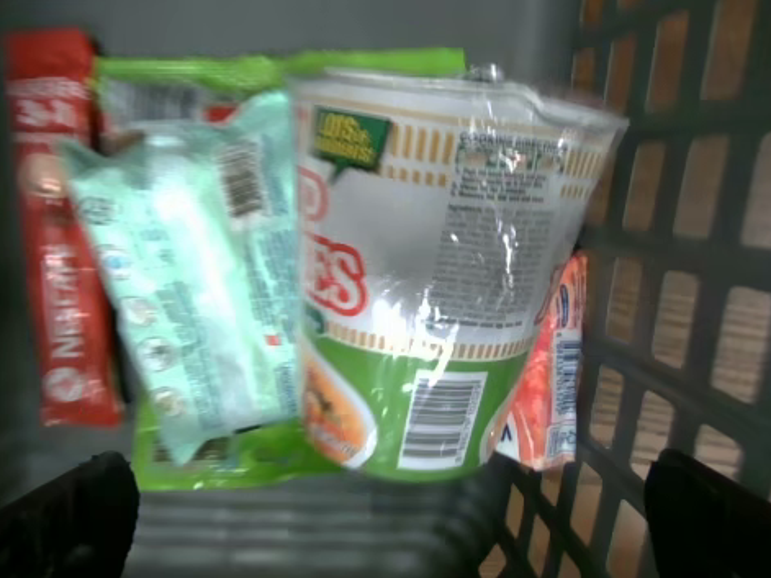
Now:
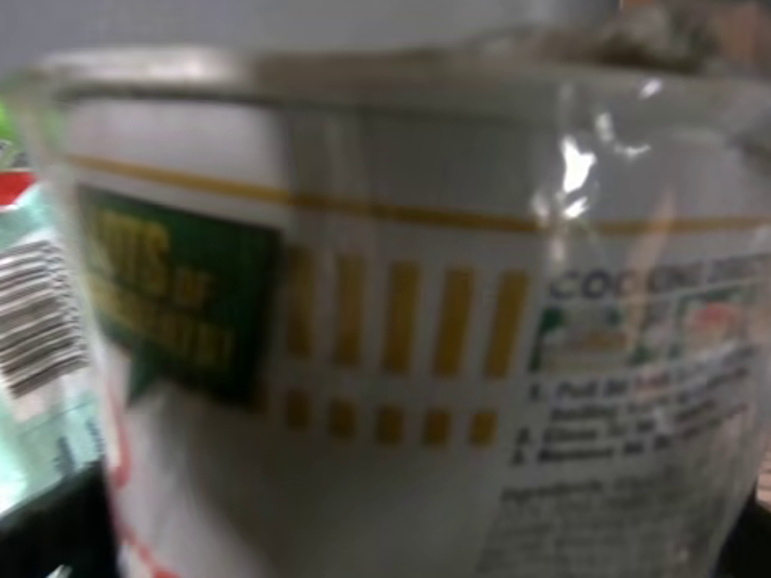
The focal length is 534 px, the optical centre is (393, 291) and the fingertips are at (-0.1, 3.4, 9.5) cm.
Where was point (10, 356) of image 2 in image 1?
[230, 195]
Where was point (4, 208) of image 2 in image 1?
[225, 121]
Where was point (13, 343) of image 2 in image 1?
[232, 189]
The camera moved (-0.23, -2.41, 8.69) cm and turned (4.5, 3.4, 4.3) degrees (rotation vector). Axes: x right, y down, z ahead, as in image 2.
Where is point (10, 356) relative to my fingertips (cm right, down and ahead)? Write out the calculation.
Match in image 1: (230, 195)
Lens distortion: small
Without the rotation = (230, 195) rotated by (-4.5, -3.4, -4.3) degrees = (191, 250)
Disparity in x = 191 - 10 = 181 px
Pixels from centre = 191 - 393 = -202 px
Depth = (focal length × move right - pixels from centre × move ahead) / disparity = (534 × (-0.23) - (-202) × 8.69) / 181 = (-122.82 - (-1755.38)) / 181 = 1632.56 / 181 = 9.0 cm
Right of the camera = (x - centre x) × depth / focal length = (10 - 393) × 9.0 / 534 = -6.5 cm
Down from the camera = (y - centre y) × depth / focal length = (356 - 291) × 9.0 / 534 = 1.1 cm
From the fingertips = (right, down, depth) - fingertips = (-6.5, 1.1, 9.0) - (-0.1, 3.4, 9.5) = (-6.4, -2.3, -0.5) cm
Between the fingers? no
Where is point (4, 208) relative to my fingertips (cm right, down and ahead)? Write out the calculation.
Match in image 1: (225, 121)
Lens distortion: small
Without the rotation = (225, 121) rotated by (-4.5, -3.4, -4.3) degrees = (183, 177)
Disparity in x = 183 - 4 = 179 px
Pixels from centre = 183 - 393 = -210 px
Depth = (focal length × move right - pixels from centre × move ahead) / disparity = (534 × (-0.23) - (-210) × 8.69) / 179 = (-122.82 - (-1824.9)) / 179 = 1702.08 / 179 = 9.5 cm
Right of the camera = (x - centre x) × depth / focal length = (4 - 393) × 9.5 / 534 = -6.9 cm
Down from the camera = (y - centre y) × depth / focal length = (208 - 291) × 9.5 / 534 = -1.5 cm
From the fingertips = (right, down, depth) - fingertips = (-6.9, -1.5, 9.5) - (-0.1, 3.4, 9.5) = (-6.8, -4.9, 0.0) cm
Between the fingers? no
